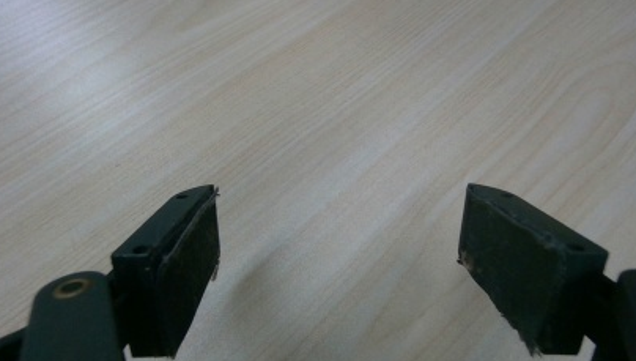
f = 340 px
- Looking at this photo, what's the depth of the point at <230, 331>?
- Maybe 4.1 in.
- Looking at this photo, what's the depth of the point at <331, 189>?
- Maybe 5.1 in.
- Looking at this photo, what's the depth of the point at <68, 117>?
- Maybe 6.0 in.
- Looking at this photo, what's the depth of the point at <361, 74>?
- Maybe 6.3 in.
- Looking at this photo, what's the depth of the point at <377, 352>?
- Maybe 4.0 in.
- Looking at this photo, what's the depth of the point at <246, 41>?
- Maybe 7.0 in.
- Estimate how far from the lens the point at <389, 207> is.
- It's roughly 4.9 in from the lens.
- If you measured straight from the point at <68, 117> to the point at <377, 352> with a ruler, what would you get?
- Best guess: 6.4 in.
